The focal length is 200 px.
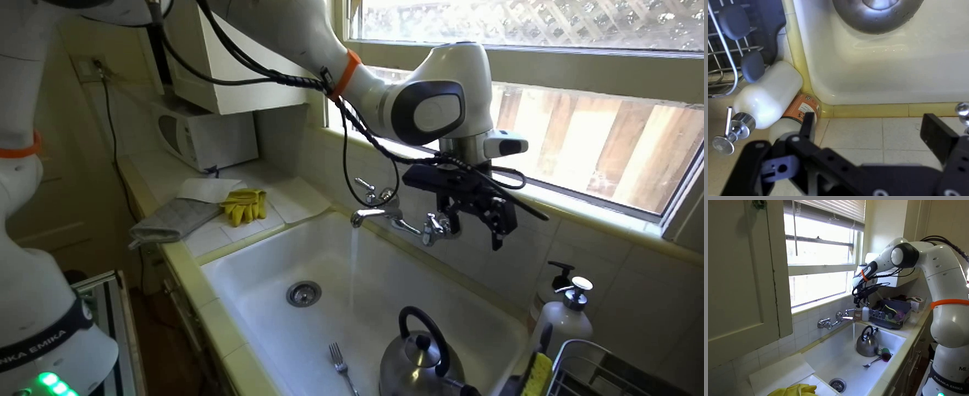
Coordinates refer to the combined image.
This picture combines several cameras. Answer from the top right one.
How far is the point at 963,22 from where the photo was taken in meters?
0.46

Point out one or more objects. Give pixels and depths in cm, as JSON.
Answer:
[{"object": "orange-labelled bottle", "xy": [802, 107], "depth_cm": 35.4}, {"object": "white soap bottle", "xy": [768, 94], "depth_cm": 28.8}, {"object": "dish rack", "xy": [708, 49], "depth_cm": 34.2}]

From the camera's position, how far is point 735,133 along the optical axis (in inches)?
9.44

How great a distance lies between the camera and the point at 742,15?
248 mm

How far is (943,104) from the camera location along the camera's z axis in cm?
39.2

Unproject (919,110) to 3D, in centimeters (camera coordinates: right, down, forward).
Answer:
(15.7, 2.5, 39.6)

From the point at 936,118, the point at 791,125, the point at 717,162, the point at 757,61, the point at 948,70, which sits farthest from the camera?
the point at 948,70

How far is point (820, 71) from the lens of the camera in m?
0.42

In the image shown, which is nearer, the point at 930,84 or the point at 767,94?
the point at 767,94

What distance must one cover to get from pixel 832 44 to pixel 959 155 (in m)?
0.43

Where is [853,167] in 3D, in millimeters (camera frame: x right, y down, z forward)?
(6, 30, 85)

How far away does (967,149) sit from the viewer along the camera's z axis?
106mm

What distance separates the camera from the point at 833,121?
415 millimetres

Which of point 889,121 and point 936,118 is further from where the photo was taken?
point 889,121

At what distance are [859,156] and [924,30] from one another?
0.34 m

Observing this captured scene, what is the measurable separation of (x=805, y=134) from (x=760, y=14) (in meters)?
0.25

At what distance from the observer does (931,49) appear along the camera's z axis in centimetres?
49.2

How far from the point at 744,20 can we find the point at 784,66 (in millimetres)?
117
